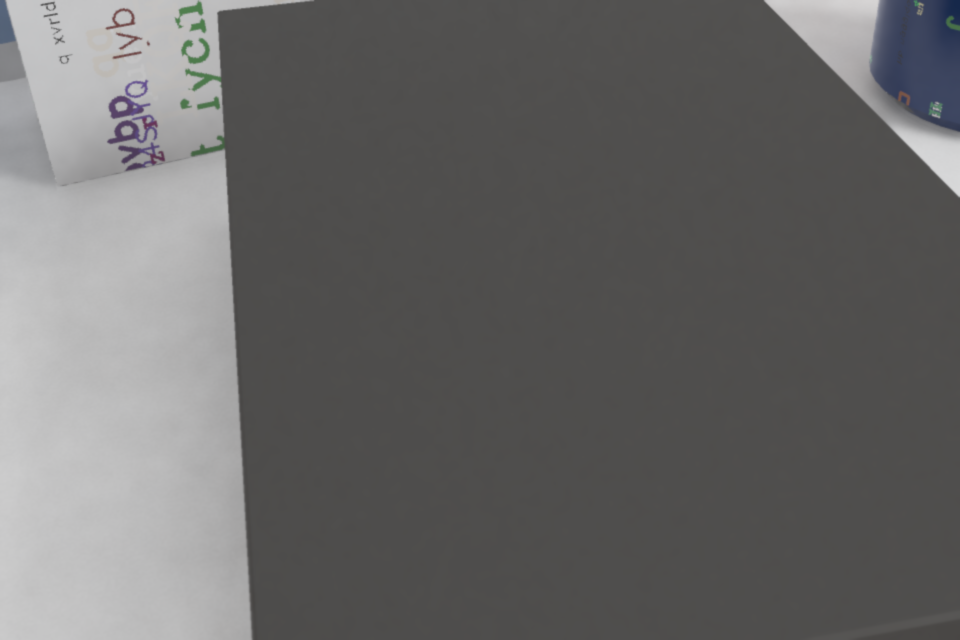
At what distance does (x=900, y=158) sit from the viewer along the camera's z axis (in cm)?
27.2

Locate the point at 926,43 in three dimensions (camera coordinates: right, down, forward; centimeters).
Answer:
(14.5, -9.0, 40.5)

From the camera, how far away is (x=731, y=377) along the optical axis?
0.214m

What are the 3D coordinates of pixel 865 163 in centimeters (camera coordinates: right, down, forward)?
(8.3, -3.4, 27.1)

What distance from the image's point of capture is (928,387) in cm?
20.9

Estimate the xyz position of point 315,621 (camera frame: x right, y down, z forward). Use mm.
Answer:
(-23, 42, 174)

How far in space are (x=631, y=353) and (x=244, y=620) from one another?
0.103 meters

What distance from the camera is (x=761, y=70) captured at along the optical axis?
310 millimetres

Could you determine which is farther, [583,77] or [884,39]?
[884,39]

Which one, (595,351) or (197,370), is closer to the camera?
(595,351)

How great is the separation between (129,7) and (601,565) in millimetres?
277

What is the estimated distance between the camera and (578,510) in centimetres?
19.0

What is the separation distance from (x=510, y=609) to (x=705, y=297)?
0.083 metres

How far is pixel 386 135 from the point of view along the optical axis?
0.951 ft

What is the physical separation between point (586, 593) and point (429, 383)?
0.054m

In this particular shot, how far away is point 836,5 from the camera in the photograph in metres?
0.507

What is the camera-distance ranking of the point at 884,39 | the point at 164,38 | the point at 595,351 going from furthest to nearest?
the point at 884,39 > the point at 164,38 > the point at 595,351

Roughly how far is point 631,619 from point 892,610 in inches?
1.41

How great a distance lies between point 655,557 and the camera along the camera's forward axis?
18.1 cm

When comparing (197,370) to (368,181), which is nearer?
(368,181)

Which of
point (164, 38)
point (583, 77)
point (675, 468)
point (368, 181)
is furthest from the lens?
point (164, 38)

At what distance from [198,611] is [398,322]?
0.082 metres

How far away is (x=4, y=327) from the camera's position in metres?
0.348
